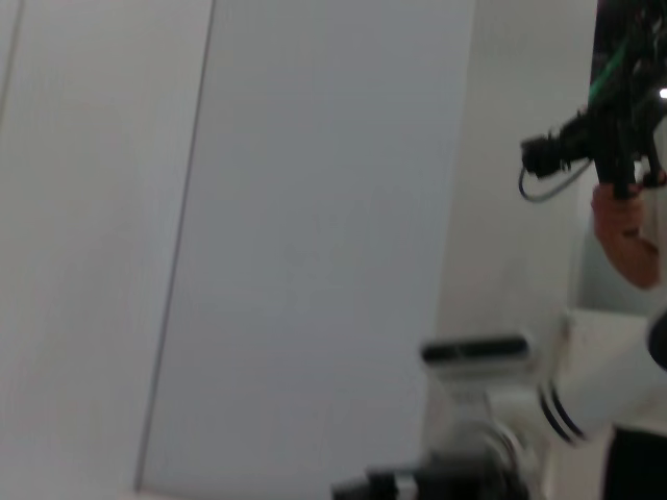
Of the surface at 292,88 and the surface at 503,242, which one is farther from the camera?
=> surface at 503,242
Where along the depth axis is the surface at 570,84, counting from the camera? I need it in cm. Digits only.
=> 157.7
Please tell me the depth of the surface at 268,96 as seen from the camera. I need it in cm. Digits only.
=> 96.0
Which is farther away in this picture, the surface at 36,274 or the surface at 488,127?
=> surface at 488,127
How far is it from the surface at 503,242 over to the surface at 268,96? I need it in cm. Digits only.
=> 81.0
